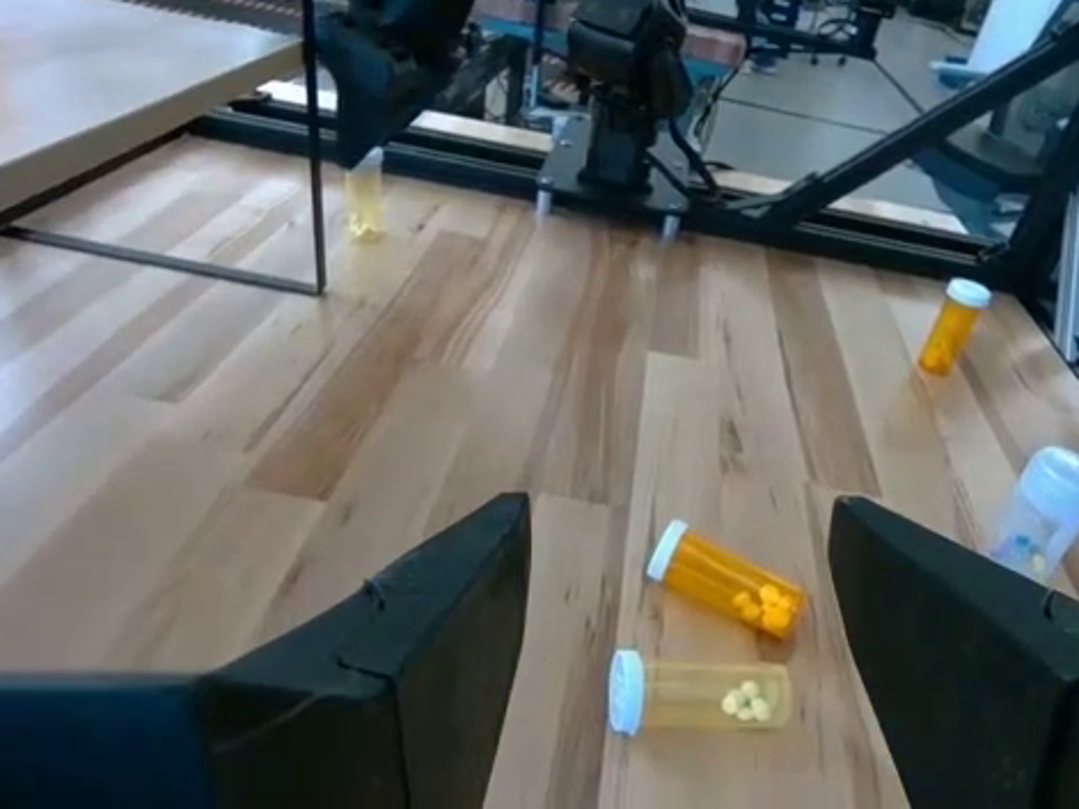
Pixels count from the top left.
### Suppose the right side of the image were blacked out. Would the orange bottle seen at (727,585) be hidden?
yes

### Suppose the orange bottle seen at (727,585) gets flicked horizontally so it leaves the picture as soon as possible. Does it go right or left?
right

